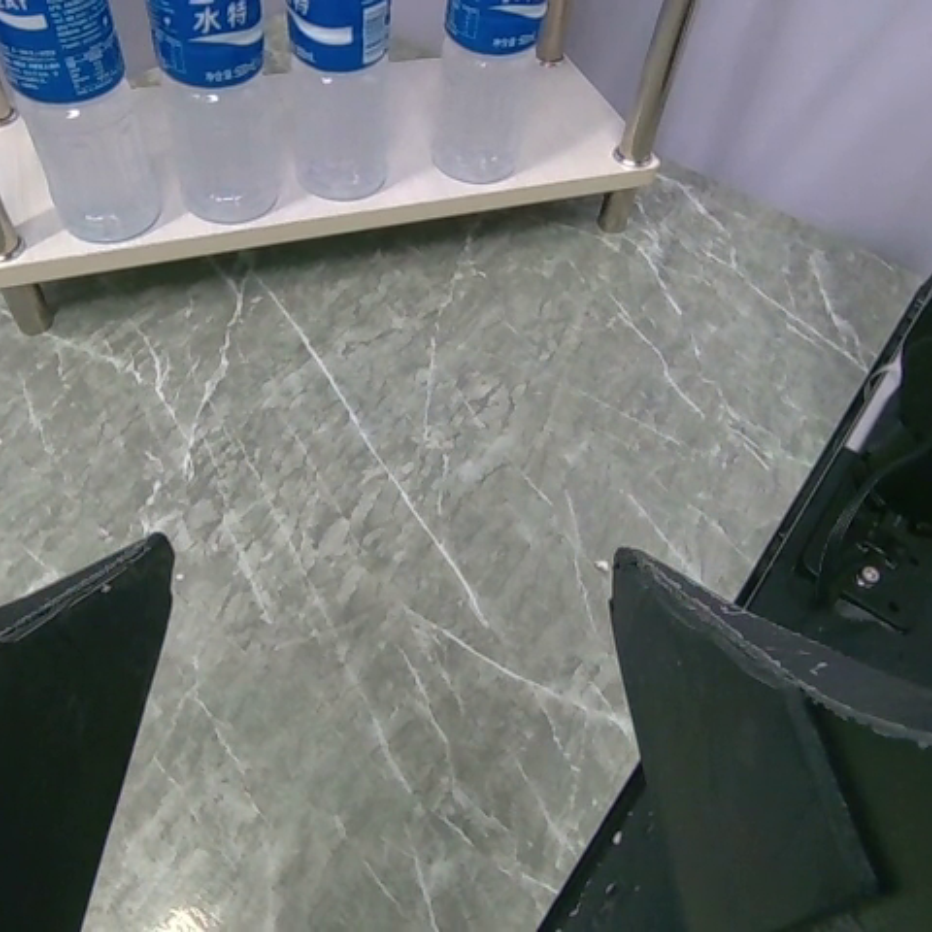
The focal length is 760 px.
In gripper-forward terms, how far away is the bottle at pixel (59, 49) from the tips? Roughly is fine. Approx. 34 centimetres.
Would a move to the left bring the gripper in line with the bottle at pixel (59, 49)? yes
